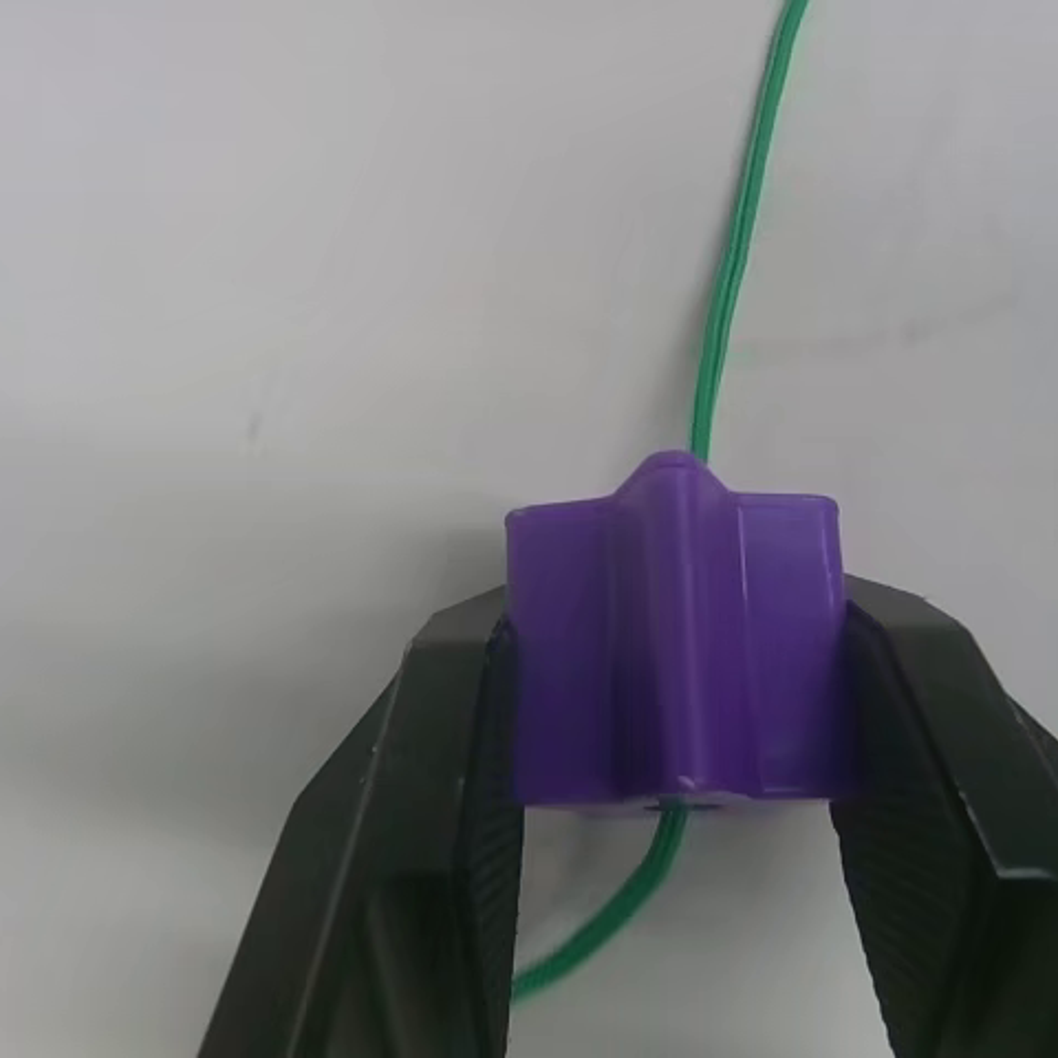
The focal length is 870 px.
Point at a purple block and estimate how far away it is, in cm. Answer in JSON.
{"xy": [673, 600], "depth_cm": 7.4}
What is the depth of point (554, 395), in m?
0.12
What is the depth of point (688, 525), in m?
0.08
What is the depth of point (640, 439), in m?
0.12
